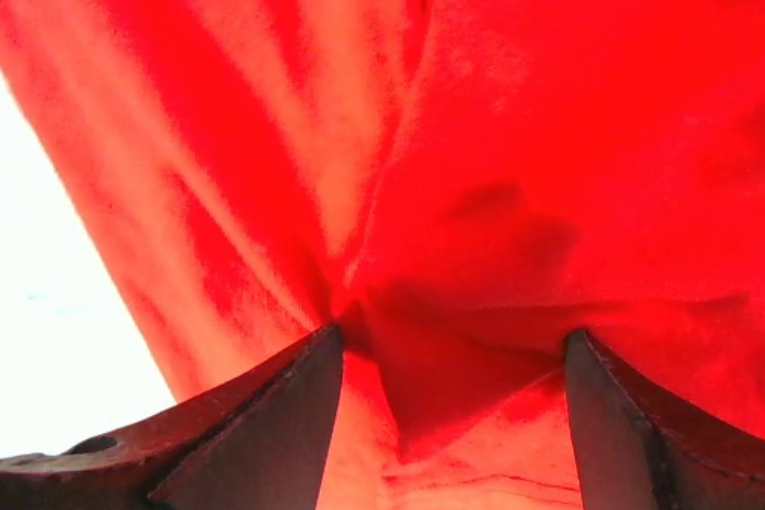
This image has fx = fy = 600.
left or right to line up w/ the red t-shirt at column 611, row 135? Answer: Right
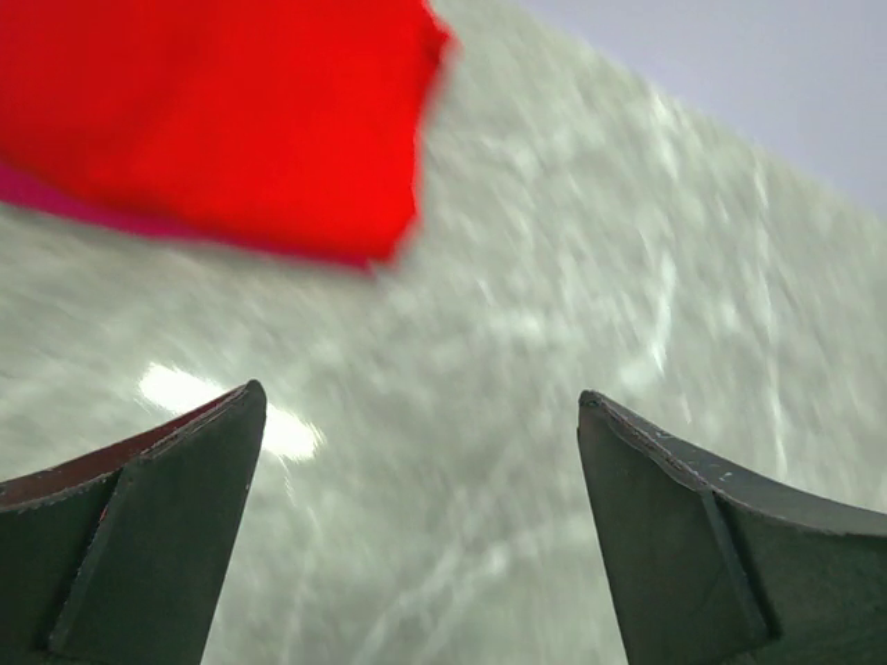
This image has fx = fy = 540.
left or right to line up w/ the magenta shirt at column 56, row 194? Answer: Left
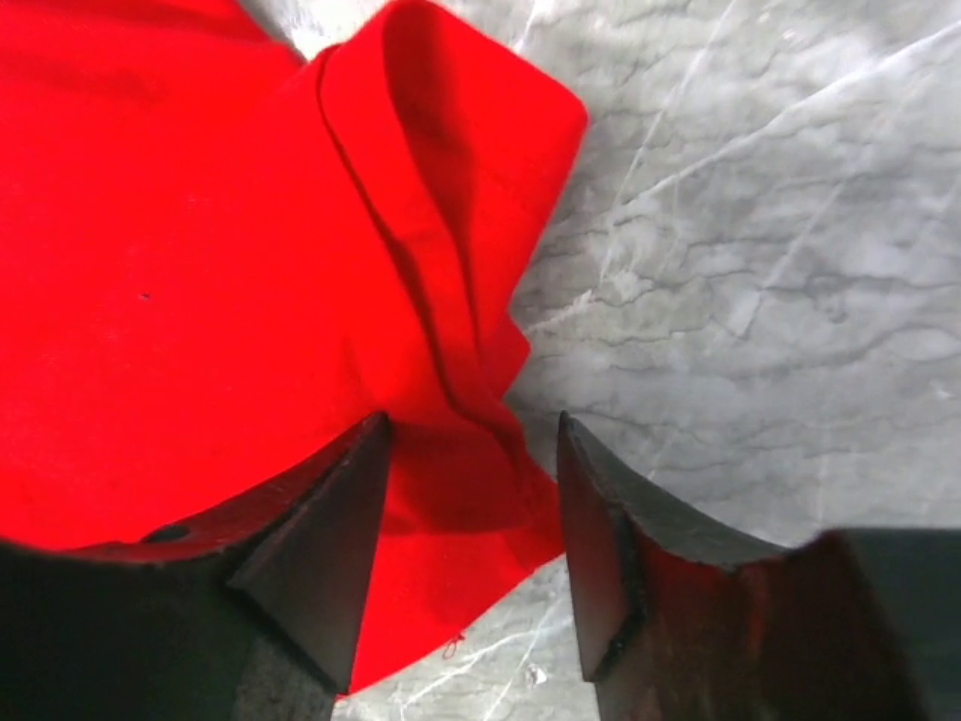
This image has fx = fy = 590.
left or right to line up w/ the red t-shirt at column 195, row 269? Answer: Left
